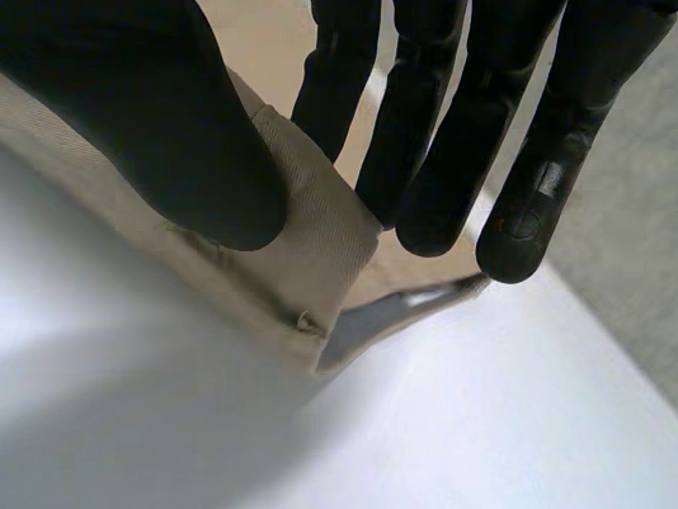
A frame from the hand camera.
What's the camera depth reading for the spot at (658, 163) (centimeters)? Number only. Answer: 56
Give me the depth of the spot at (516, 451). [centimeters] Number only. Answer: 30
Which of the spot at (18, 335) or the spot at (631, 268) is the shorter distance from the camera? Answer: spot at (18, 335)
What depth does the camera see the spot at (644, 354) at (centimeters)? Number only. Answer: 60
